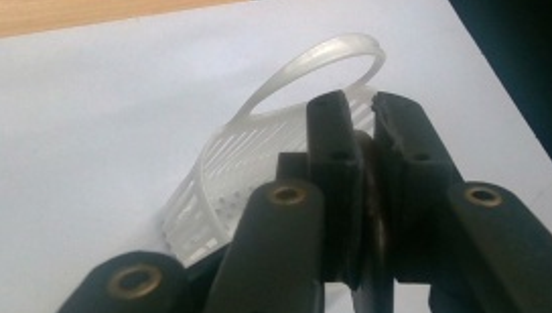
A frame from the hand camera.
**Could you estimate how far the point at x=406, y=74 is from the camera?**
About 0.439 m.

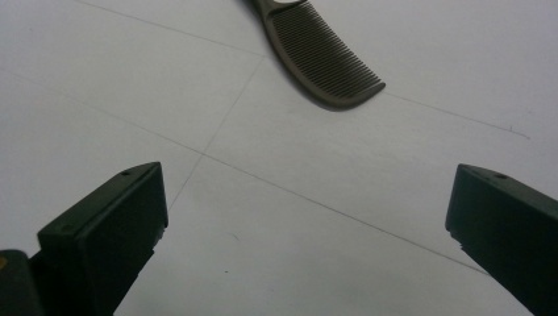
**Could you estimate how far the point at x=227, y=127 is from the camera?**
About 0.203 m.

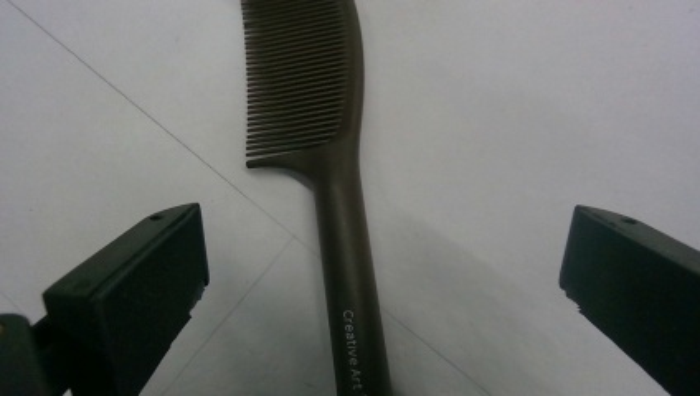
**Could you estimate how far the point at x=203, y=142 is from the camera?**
About 0.156 m.

